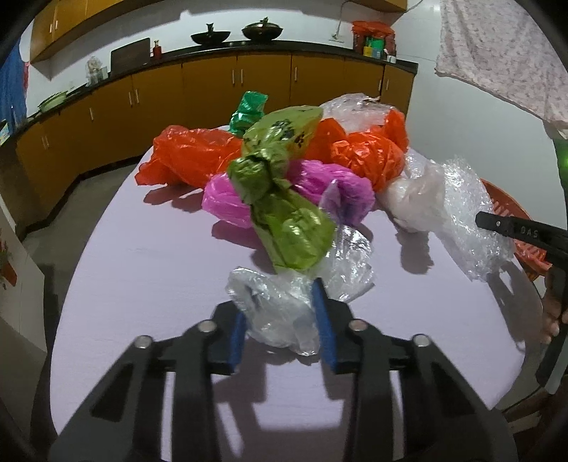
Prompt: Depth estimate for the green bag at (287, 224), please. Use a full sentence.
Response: In camera coordinates, the green bag at (287, 224) has a depth of 126mm.

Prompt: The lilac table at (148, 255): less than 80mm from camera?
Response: No

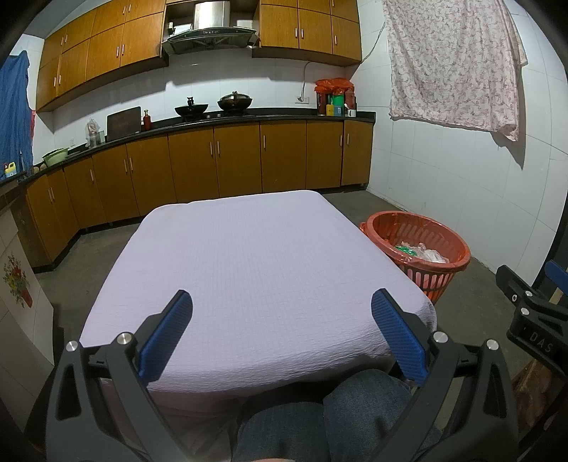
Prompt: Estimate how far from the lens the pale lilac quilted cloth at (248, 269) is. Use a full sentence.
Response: The photo places the pale lilac quilted cloth at (248, 269) at a depth of 360mm.

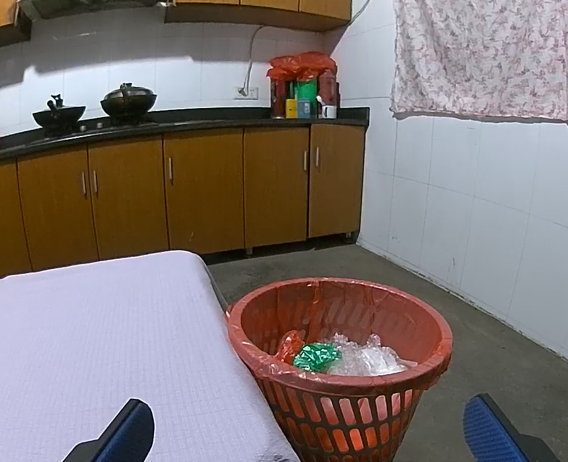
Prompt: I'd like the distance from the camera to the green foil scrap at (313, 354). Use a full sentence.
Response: Along the camera's viewing axis, the green foil scrap at (313, 354) is 483mm out.

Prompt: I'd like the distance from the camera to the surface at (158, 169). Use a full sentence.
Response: Looking through the camera, the surface at (158, 169) is about 1765mm away.

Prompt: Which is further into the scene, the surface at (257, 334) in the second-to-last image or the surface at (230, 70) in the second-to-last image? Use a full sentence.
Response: Of the surface at (257, 334) in the second-to-last image and the surface at (230, 70) in the second-to-last image, the camera is farther from the surface at (230, 70) in the second-to-last image.

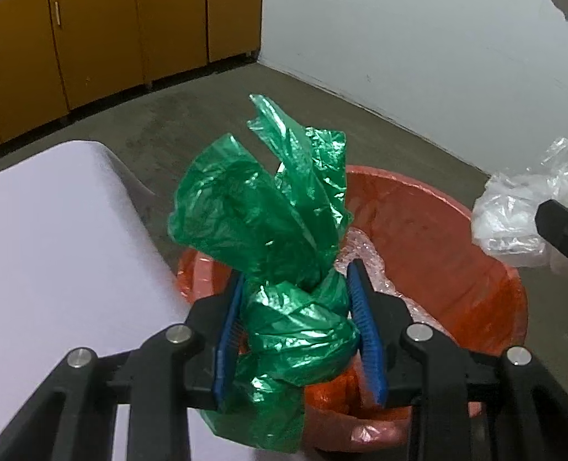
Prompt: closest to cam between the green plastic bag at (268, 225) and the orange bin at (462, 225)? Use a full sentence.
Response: Between the green plastic bag at (268, 225) and the orange bin at (462, 225), the one closer to the camera is the green plastic bag.

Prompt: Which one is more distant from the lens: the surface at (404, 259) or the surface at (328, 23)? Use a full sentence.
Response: Comparing how far the surface at (404, 259) and the surface at (328, 23) are from the camera, the farther is the surface at (328, 23).

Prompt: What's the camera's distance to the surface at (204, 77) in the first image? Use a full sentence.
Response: The surface at (204, 77) in the first image appears at a camera distance of 1130mm.

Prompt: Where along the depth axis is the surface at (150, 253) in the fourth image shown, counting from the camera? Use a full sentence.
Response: By my estimate, the surface at (150, 253) in the fourth image shown is 269mm from the camera.

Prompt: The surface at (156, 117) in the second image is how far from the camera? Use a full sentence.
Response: From the lens, the surface at (156, 117) in the second image is about 1724mm away.

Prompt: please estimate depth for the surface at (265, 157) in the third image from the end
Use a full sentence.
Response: The surface at (265, 157) in the third image from the end lies at roughly 1768mm from the camera.

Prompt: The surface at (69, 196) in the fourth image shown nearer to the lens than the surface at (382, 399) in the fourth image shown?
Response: No

